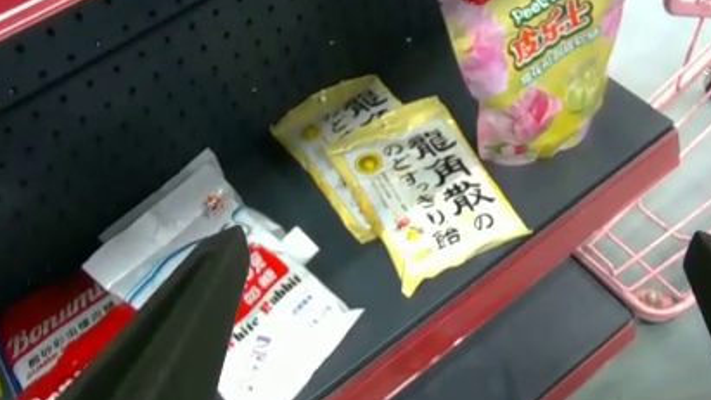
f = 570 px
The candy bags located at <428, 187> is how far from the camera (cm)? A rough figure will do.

54 centimetres

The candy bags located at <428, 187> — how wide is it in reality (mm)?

124 millimetres

